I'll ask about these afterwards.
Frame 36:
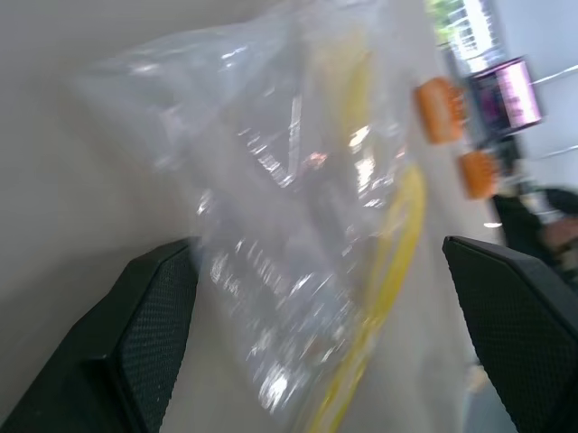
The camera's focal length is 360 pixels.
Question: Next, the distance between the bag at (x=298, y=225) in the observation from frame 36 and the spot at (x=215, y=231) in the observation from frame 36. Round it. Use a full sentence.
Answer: The vector from the bag at (x=298, y=225) in the observation from frame 36 to the spot at (x=215, y=231) in the observation from frame 36 has a length of 4 centimeters.

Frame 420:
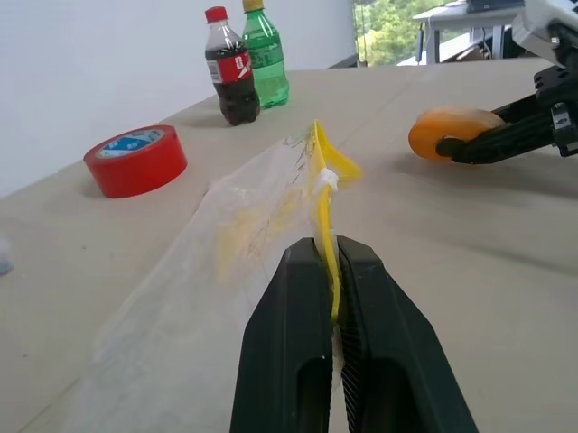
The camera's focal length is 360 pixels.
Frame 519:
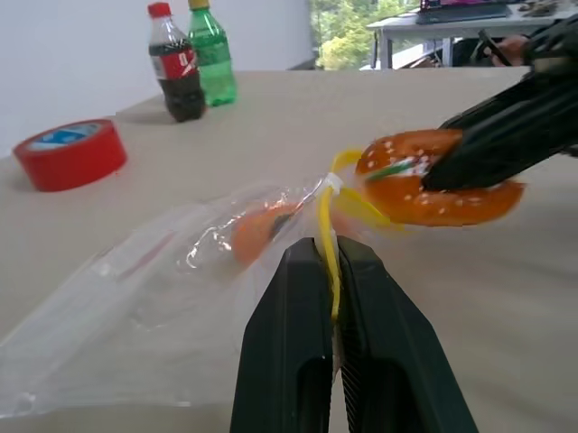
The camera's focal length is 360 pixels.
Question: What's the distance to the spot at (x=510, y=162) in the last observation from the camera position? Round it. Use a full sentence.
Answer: The spot at (x=510, y=162) in the last observation is at a depth of 15 centimeters.

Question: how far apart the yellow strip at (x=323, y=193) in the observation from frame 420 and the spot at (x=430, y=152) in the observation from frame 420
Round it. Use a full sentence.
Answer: Measured point to point, the yellow strip at (x=323, y=193) in the observation from frame 420 and the spot at (x=430, y=152) in the observation from frame 420 are 24 centimeters apart.

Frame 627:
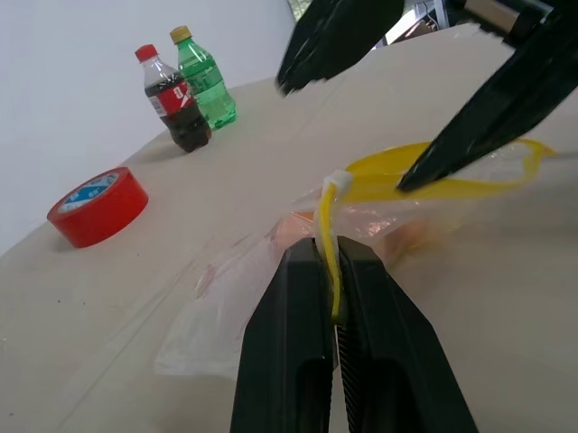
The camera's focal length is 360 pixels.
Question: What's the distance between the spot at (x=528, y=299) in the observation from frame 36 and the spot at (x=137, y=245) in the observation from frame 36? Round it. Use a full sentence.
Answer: The actual distance between the spot at (x=528, y=299) in the observation from frame 36 and the spot at (x=137, y=245) in the observation from frame 36 is close to 8 centimeters.

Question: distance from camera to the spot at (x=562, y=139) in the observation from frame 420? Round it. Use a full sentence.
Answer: The depth of the spot at (x=562, y=139) in the observation from frame 420 is 23 centimeters.

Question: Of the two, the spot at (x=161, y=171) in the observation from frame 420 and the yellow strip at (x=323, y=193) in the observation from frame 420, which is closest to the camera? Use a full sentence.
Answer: The nearer to the camera, of the spot at (x=161, y=171) in the observation from frame 420 and the yellow strip at (x=323, y=193) in the observation from frame 420, is the yellow strip at (x=323, y=193) in the observation from frame 420.

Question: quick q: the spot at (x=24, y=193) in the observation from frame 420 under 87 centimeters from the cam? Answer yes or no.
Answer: Yes

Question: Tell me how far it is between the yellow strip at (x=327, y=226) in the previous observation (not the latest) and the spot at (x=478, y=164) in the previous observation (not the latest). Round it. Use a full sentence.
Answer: Measured point to point, the yellow strip at (x=327, y=226) in the previous observation (not the latest) and the spot at (x=478, y=164) in the previous observation (not the latest) are 10 centimeters apart.

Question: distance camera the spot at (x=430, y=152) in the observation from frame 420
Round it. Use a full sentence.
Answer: The z-distance from the camera to the spot at (x=430, y=152) in the observation from frame 420 is 31 centimeters.

